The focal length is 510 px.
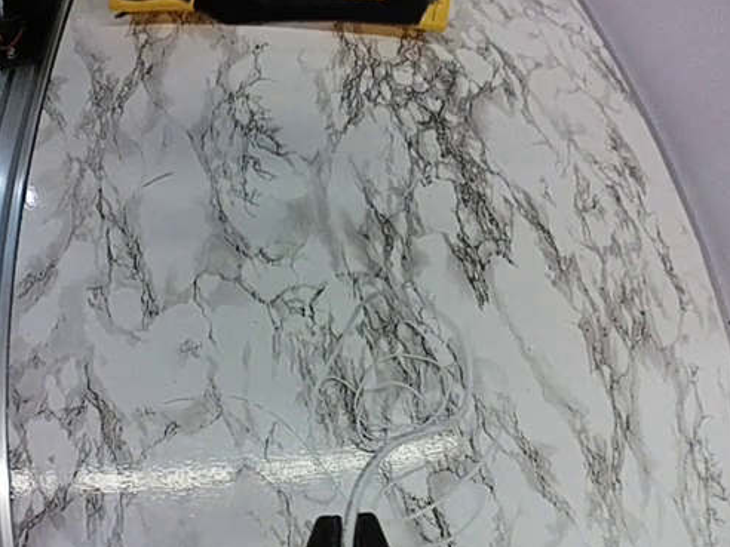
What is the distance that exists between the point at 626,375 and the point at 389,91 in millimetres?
360

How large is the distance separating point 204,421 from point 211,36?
0.381 meters

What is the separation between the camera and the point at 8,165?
37.6 cm

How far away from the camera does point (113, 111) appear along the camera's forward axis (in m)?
0.417

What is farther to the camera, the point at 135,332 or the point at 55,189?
the point at 55,189

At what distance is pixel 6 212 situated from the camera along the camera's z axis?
36.1 centimetres

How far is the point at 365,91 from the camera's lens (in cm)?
48.8

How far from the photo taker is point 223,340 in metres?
0.363

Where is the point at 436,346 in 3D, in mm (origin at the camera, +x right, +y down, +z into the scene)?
(57, 57, 400)

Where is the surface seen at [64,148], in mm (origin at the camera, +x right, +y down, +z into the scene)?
(-266, -112, 392)

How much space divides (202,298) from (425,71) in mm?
334

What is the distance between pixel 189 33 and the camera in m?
0.474

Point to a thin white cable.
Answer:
[402,372]

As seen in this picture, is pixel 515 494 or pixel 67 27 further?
pixel 67 27

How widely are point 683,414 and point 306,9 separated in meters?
0.486

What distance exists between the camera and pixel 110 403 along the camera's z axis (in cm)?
32.6

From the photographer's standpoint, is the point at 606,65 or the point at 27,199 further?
the point at 606,65

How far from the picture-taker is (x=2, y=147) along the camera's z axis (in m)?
0.382
